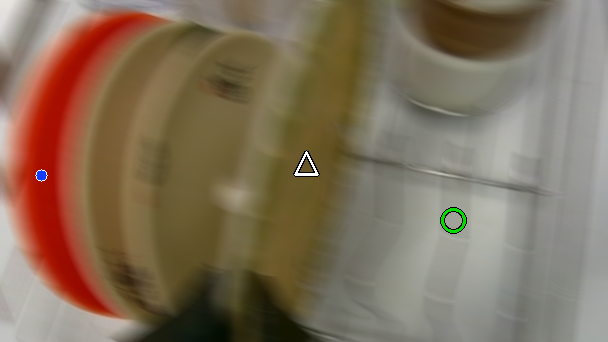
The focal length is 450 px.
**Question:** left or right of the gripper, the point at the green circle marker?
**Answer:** right

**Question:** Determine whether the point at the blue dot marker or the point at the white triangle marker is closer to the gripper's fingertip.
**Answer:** the point at the white triangle marker

